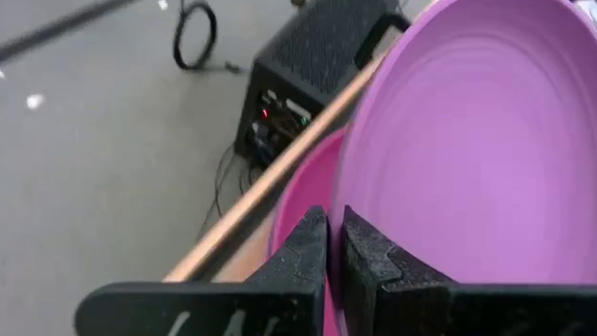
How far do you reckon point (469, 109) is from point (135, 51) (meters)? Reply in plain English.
The distance separating point (469, 109) and point (135, 51) is roughly 1.461 meters.

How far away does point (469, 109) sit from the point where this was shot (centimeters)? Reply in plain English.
Seen from the camera, point (469, 109) lies at a depth of 13.3 centimeters.

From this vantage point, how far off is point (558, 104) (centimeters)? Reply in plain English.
Looking through the camera, point (558, 104) is about 14.7 centimeters away.

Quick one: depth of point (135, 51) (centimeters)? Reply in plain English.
In camera coordinates, point (135, 51) has a depth of 129.3 centimeters.

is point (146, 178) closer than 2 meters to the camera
yes

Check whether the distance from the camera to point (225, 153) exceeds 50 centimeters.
yes

